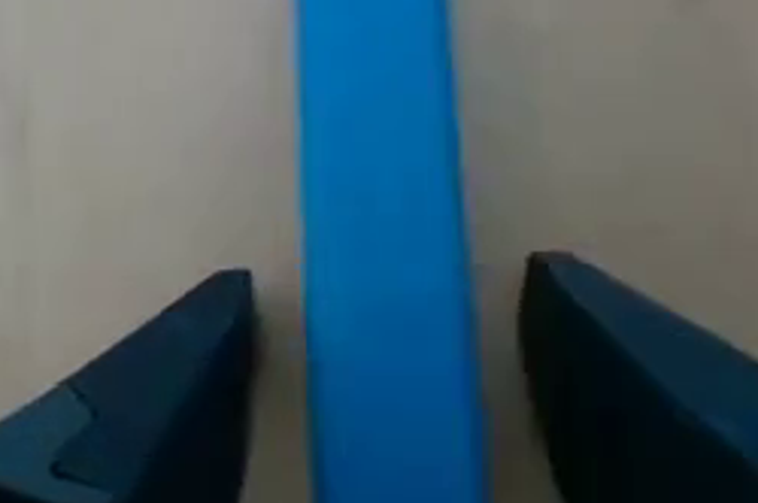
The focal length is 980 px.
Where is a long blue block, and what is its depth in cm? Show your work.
Pixel: (389, 292)
Edge pixels: (305, 243), (463, 235)
Apparent span = √((463 − 305)² + (243 − 235)²) = 158 px
Real span ≈ 1.4 cm
Depth = focal length × real span ÷ apparent span = 980 × 1.4 ÷ 158 = 8.7 cm
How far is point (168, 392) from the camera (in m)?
0.07
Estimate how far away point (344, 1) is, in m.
0.09
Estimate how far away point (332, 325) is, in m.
0.09
